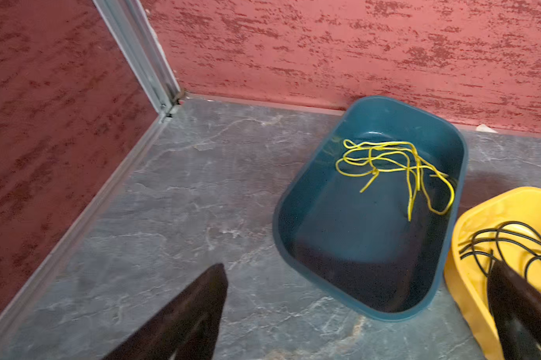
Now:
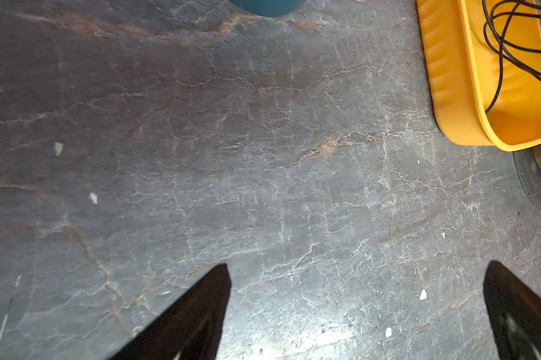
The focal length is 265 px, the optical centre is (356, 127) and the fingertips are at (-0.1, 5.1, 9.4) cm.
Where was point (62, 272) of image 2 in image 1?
out of view
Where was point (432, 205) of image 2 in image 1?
out of view
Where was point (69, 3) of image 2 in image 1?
[271, 343]
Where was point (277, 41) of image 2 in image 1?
[394, 329]
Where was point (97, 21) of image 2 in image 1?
[284, 352]
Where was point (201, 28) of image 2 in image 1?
[340, 336]
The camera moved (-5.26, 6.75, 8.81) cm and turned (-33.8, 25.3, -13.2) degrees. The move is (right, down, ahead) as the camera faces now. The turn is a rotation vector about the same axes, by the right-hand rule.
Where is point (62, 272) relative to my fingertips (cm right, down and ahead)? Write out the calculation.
In image 1: out of view, so can't triangulate
Estimated depth ≈ 13.3 cm
Right of the camera ≈ -14.8 cm
Down from the camera ≈ 6.9 cm
From the fingertips = (right, down, depth) - fingertips = (-14.8, 6.9, 13.3) - (-0.1, 5.1, 9.4) = (-14.7, 1.8, 3.9) cm
Between the fingers? no
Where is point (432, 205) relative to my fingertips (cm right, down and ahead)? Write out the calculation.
In image 1: out of view, so can't triangulate
Estimated depth ≈ 28.3 cm
Right of the camera ≈ 8.1 cm
Down from the camera ≈ 7.8 cm
From the fingertips = (right, down, depth) - fingertips = (8.1, 7.8, 28.3) - (-0.1, 5.1, 9.4) = (8.2, 2.7, 18.9) cm
Between the fingers? no
